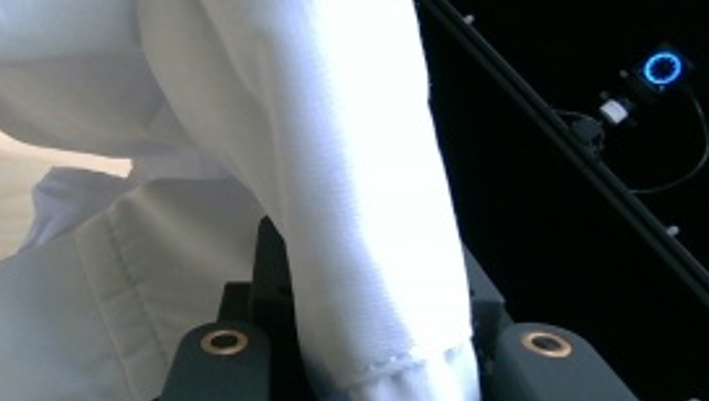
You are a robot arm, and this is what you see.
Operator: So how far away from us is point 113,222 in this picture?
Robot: 14.5 cm or so.
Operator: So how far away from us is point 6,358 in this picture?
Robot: 12.2 cm or so.
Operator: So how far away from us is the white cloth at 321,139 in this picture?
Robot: 6.9 cm or so.
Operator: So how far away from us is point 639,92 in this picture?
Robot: 110.2 cm or so.
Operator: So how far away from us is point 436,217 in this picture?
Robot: 7.5 cm or so.
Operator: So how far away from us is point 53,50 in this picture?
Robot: 11.8 cm or so.
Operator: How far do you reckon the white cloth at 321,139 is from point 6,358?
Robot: Best guess: 10.3 cm.
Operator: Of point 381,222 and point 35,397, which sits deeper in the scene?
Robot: My answer is point 35,397.
